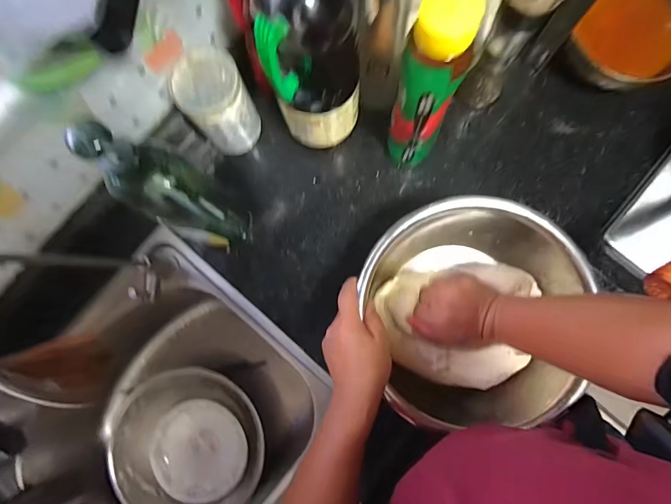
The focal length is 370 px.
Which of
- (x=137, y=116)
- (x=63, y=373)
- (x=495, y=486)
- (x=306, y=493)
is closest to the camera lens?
(x=495, y=486)

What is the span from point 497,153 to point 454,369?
31.9cm

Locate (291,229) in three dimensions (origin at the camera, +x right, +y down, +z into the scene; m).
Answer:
(-0.064, -0.033, 0.553)

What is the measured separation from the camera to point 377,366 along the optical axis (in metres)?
0.383

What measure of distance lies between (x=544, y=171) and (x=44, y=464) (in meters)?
0.887

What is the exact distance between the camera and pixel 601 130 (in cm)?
55.4

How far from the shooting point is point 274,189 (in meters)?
0.566

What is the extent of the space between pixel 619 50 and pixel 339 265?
504 mm

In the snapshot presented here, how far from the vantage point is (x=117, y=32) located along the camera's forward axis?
0.341m

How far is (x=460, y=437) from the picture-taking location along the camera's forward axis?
35.0cm

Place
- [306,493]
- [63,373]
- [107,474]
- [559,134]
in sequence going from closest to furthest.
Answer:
[306,493] < [63,373] < [559,134] < [107,474]

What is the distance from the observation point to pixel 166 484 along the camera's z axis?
67.1cm

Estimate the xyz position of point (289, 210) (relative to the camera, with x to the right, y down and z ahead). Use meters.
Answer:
(-0.068, -0.060, 0.556)

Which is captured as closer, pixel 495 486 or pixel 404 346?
pixel 495 486

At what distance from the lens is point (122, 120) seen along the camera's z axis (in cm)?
48.2

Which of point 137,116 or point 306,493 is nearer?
point 306,493

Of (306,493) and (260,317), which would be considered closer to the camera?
(306,493)

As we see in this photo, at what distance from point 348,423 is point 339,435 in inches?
0.58

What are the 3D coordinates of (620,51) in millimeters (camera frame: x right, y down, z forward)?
(407, -285, 545)

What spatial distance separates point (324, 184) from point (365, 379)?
0.295m

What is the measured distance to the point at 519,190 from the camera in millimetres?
541

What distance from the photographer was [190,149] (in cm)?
57.3

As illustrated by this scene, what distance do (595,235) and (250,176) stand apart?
20.02 inches
